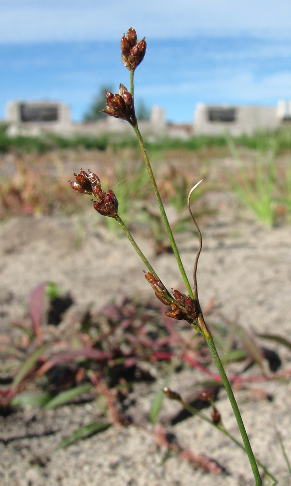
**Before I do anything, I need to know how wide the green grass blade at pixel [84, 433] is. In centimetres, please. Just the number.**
0.5

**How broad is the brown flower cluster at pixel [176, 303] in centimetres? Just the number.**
0.5

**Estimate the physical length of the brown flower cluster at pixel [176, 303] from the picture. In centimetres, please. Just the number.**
1.3

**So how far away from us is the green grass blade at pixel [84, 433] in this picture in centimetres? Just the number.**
27.2

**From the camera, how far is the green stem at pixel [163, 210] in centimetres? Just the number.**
14.2

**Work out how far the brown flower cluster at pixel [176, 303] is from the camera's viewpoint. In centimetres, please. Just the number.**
14.8

